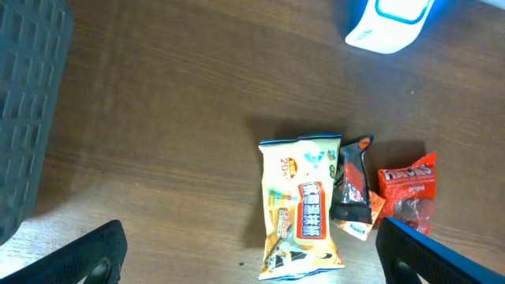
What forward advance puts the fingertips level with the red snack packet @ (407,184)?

~0.261 m

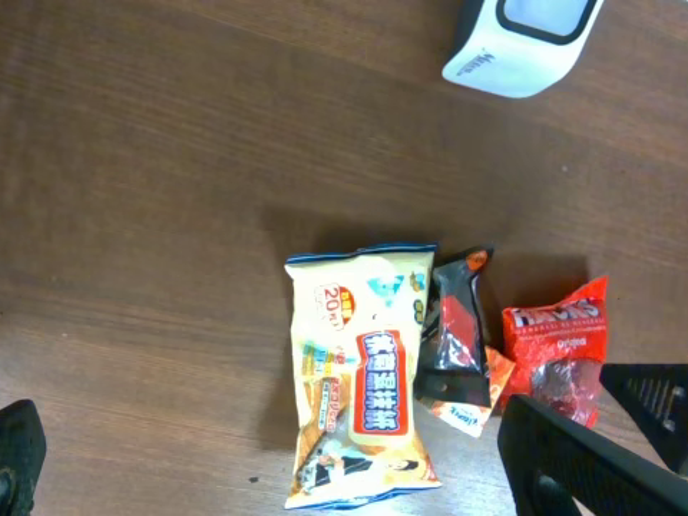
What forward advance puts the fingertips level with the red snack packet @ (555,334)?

~0.262 m

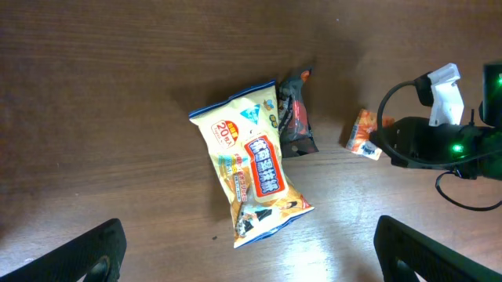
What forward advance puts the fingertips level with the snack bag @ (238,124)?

~0.262 m

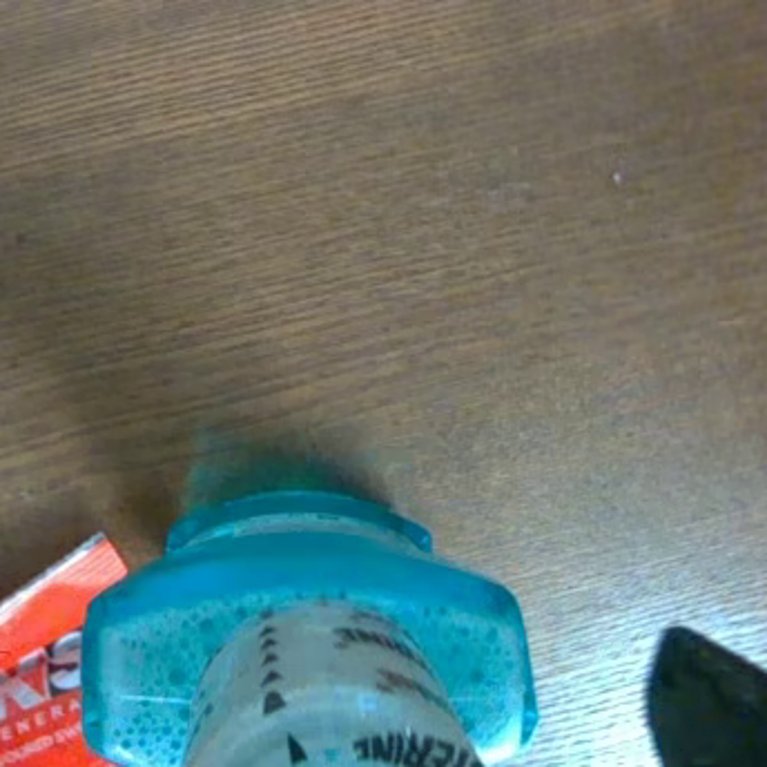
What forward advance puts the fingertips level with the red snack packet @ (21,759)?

~0.067 m

